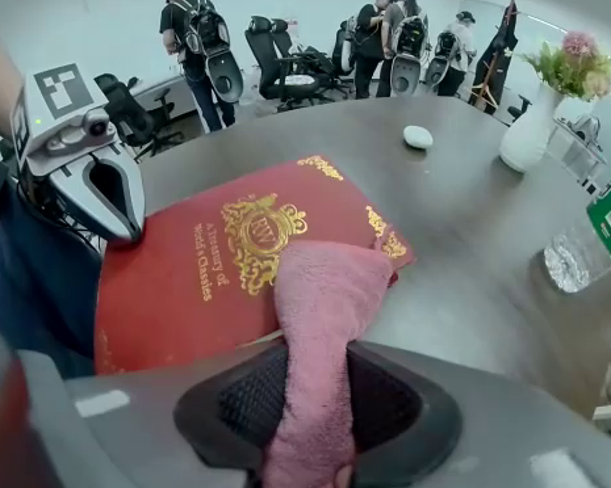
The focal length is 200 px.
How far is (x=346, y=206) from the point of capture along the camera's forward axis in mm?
176

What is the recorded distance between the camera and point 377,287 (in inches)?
4.47

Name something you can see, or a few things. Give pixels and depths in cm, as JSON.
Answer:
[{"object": "pink terry cloth", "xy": [325, 287], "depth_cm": 10.8}]

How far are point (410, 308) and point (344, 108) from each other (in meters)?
0.498

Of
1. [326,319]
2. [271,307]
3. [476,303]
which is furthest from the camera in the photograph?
[476,303]

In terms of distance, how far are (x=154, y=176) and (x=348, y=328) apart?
0.426m

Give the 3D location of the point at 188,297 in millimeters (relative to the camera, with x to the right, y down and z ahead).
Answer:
(-90, 40, 138)

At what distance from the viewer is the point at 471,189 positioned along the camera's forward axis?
0.259m

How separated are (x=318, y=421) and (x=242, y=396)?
0.049 metres

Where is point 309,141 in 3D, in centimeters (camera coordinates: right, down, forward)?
(0.6, -19.3, 34.6)

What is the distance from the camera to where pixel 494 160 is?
12.36 inches

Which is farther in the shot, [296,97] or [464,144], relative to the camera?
[296,97]

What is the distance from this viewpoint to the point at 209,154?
0.345m

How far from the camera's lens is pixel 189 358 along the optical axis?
0.112 m

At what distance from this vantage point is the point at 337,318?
10.1 centimetres

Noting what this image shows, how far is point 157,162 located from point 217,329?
419 millimetres

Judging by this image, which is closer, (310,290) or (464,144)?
(310,290)

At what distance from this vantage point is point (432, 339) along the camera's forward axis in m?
0.149
